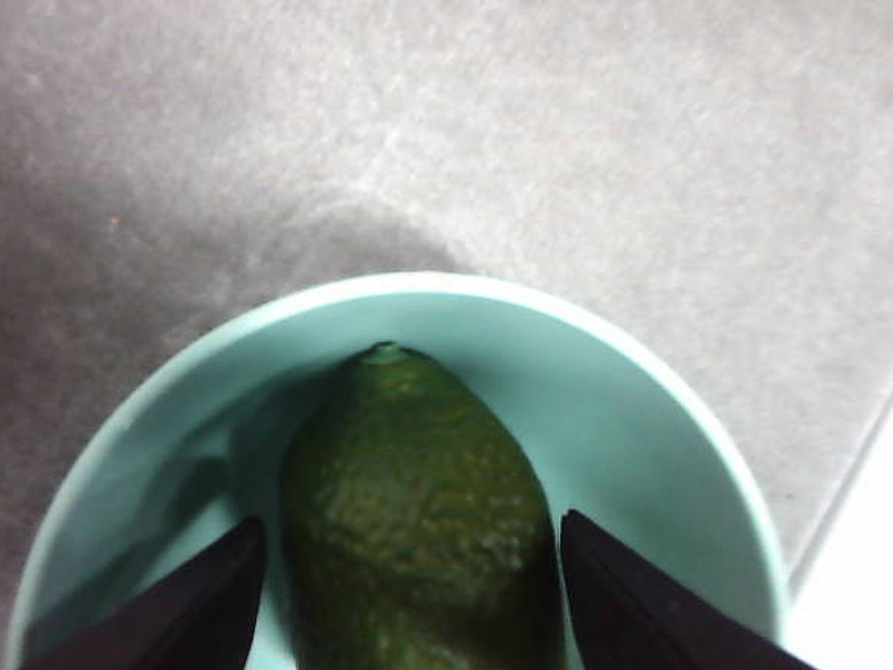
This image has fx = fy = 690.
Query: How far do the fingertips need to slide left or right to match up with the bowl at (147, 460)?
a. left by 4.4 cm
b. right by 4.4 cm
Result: a. left by 4.4 cm
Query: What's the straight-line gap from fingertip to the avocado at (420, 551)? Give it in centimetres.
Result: 2.6 cm.
